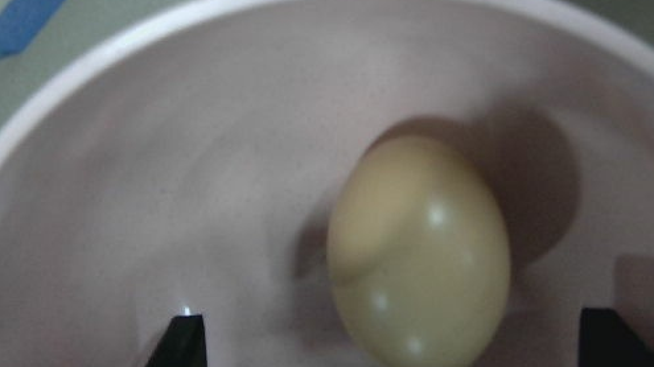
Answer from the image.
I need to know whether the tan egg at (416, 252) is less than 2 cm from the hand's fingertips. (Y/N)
N.
